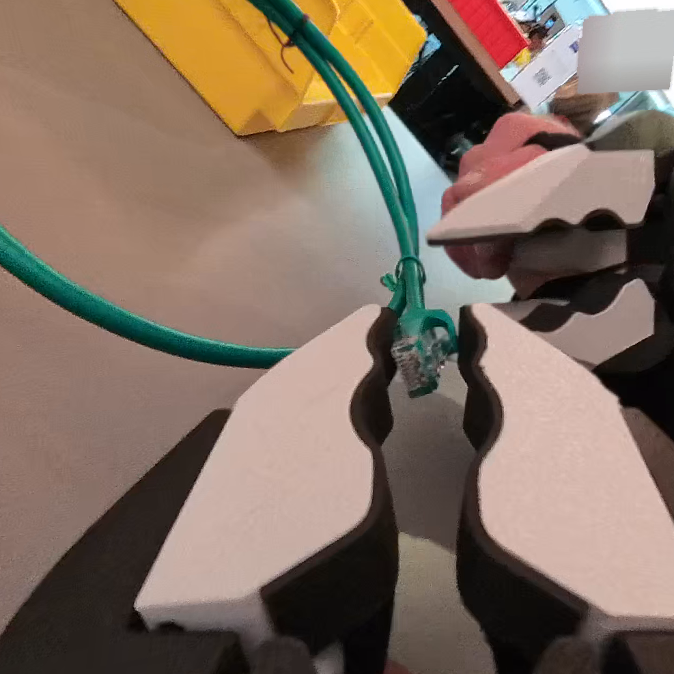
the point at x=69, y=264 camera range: 22.5 centimetres
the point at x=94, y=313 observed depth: 12.5 centimetres
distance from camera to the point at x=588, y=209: 16.7 centimetres
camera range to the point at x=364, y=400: 9.7 centimetres
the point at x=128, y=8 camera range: 35.8 centimetres
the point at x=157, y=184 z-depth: 28.7 centimetres
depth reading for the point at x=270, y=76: 33.7 centimetres
